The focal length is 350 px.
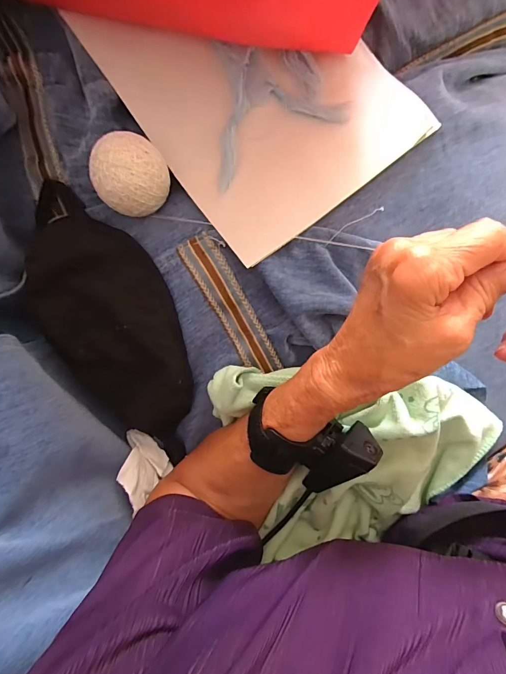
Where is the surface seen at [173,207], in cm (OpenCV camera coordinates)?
(-6.3, -10.5, 30.3)

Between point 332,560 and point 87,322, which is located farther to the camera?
point 87,322

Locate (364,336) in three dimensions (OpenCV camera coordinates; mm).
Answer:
(60, 1, 180)

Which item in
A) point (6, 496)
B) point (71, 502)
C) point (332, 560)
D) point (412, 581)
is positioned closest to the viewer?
point (412, 581)

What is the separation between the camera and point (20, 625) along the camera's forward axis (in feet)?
0.721

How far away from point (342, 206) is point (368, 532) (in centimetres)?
29.9

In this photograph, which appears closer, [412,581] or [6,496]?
[412,581]

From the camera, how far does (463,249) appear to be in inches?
6.19

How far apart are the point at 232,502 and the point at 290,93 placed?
33.8 cm

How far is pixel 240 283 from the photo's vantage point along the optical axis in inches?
11.35

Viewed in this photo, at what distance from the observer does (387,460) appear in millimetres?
269

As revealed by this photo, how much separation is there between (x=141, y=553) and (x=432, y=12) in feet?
1.547

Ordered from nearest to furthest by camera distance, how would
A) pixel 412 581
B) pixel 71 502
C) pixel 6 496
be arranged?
pixel 412 581, pixel 6 496, pixel 71 502

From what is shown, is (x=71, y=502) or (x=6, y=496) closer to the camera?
(x=6, y=496)

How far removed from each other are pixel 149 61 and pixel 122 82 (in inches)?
1.06

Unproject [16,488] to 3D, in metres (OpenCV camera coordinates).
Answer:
(-0.163, 0.107, 0.245)

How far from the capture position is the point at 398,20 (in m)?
0.300

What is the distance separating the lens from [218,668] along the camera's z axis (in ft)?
0.501

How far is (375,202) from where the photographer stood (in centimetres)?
28.9

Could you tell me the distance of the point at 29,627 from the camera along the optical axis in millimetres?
220

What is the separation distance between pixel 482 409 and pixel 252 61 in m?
0.344

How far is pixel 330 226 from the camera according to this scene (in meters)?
0.288

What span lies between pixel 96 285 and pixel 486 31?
391mm
